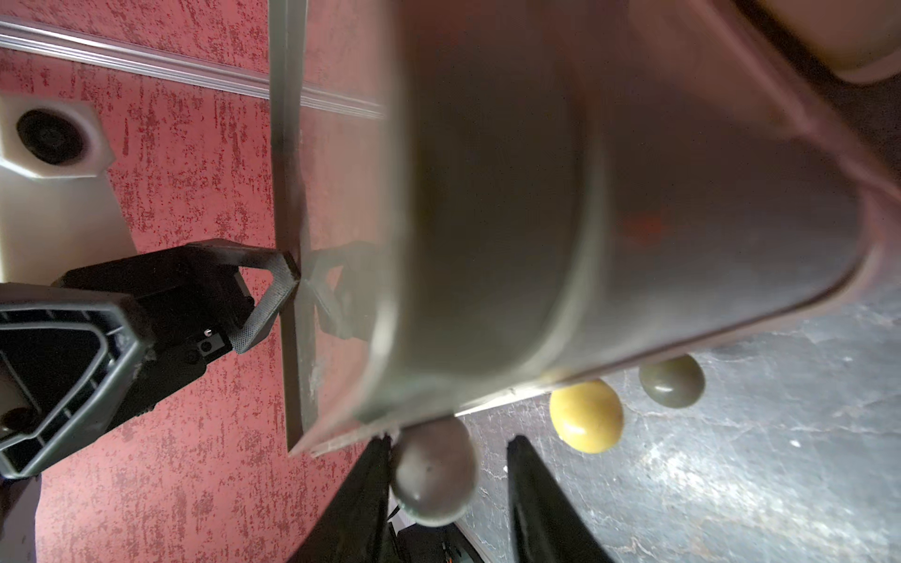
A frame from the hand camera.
1. How wide does the hand have to open to take the grey-green knob near column 434, row 470?
23mm.
2. How far away from the viewer does the grey-green knob near column 434, row 470 sit?
85mm.
